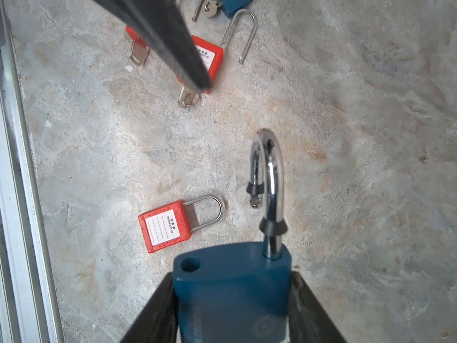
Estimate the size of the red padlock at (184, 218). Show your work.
Real span ≈ 8.9 cm
Edges: (143, 234), (223, 204)
Span in the image = √((223 - 143)² + (234 - 204)²) = 85 px
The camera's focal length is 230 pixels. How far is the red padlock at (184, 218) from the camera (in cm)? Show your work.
Distance from the camera = focal length · real span / span in the image = 230 · 8.9 / 85 = 24.1 cm
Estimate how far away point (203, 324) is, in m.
0.08
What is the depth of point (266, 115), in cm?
26.0
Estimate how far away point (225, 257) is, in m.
0.08
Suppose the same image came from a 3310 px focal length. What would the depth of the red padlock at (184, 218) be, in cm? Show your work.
Distance from the camera = focal length · real span / span in the image = 3310 · 8.9 / 85 = 346.6 cm
